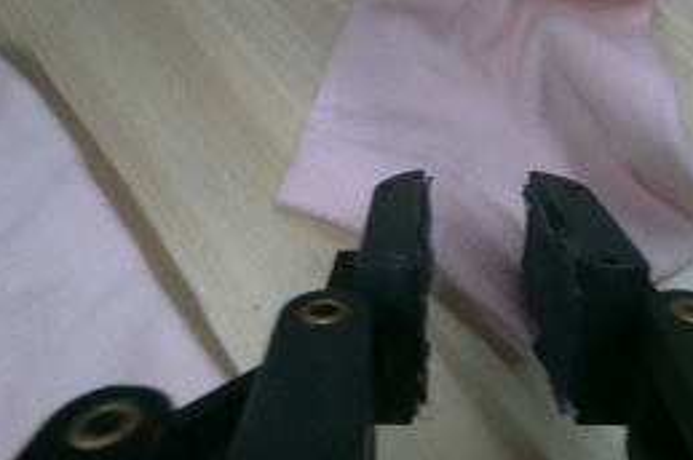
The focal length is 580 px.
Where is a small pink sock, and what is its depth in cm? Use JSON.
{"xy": [496, 81], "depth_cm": 11.7}
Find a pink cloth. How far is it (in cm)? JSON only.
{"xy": [20, 316], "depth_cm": 11.9}
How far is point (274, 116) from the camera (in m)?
0.137
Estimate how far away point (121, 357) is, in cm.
11.3
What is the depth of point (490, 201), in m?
0.103
